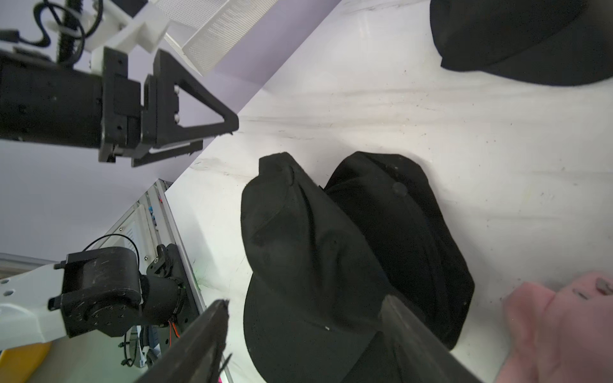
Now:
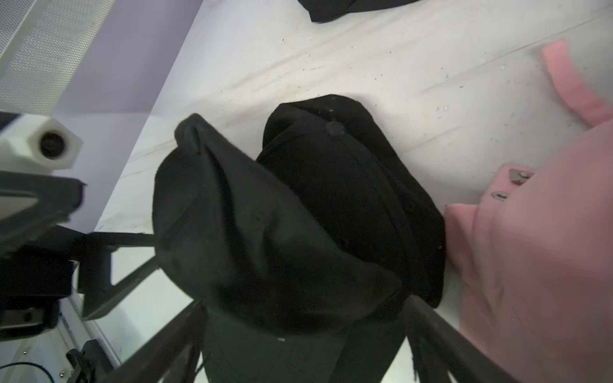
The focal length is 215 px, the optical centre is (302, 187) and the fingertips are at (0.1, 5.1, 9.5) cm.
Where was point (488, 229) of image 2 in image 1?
[561, 315]
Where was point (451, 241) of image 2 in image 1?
[513, 309]
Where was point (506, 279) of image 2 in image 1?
[565, 358]
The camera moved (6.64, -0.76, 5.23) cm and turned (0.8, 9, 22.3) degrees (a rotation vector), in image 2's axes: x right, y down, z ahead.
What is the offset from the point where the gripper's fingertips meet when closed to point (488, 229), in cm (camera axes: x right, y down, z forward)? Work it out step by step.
In image 1: (561, 315)
Lens distortion: small, but non-square pixels can throw off triangulation
Estimated depth ≈ 13.0 cm
Right of the camera ≈ 11.3 cm
Down from the camera ≈ 2.3 cm
Offset = (right, down, depth) - fingertips = (11.3, 2.3, 13.0) - (0.1, 5.1, 9.5) = (11.2, -2.8, 3.5) cm
Between the fingers? no
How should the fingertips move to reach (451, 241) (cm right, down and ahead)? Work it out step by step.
In image 1: (513, 309)
Lens distortion: small, but non-square pixels can throw off triangulation
Estimated depth ≈ 15.6 cm
Right of the camera ≈ 10.9 cm
Down from the camera ≈ 3.6 cm
Offset = (right, down, depth) - fingertips = (10.9, 3.6, 15.6) - (0.1, 5.1, 9.5) = (10.8, -1.5, 6.1) cm
Between the fingers? no
